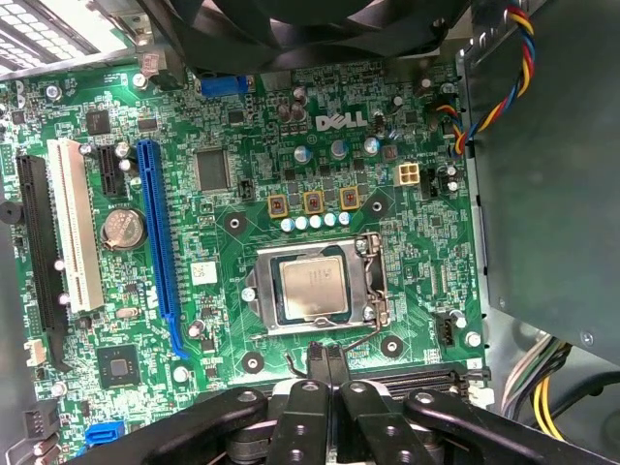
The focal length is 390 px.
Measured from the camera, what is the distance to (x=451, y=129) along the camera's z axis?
0.20 meters

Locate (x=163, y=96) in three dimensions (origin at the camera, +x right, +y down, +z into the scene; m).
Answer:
(-0.076, -0.075, 0.200)

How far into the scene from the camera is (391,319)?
20.6cm

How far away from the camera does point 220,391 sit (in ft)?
0.68

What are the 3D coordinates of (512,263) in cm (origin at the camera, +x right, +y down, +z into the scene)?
(9.9, 1.1, 18.5)

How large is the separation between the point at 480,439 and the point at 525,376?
13.0cm

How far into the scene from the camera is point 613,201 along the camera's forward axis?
4.71 inches

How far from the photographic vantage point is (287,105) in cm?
18.9

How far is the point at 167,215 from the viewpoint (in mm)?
201

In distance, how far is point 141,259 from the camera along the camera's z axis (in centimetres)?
20.4

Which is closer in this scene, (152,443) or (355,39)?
(152,443)

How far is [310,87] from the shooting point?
0.657 feet

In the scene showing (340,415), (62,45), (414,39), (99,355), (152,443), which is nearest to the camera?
(152,443)

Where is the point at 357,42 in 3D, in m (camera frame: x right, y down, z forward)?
(0.019, -0.075, 0.145)

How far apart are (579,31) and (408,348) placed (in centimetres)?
15.5

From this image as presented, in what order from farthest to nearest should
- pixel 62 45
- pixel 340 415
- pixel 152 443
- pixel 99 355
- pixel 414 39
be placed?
pixel 99 355 → pixel 62 45 → pixel 414 39 → pixel 340 415 → pixel 152 443

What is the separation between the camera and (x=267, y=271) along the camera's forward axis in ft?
0.66

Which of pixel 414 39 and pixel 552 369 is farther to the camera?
pixel 552 369

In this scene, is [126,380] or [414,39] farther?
[126,380]

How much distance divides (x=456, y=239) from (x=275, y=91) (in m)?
0.12

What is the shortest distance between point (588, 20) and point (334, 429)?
0.15 m

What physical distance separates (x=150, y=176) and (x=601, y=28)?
190 mm

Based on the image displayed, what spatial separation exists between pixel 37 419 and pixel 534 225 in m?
0.26
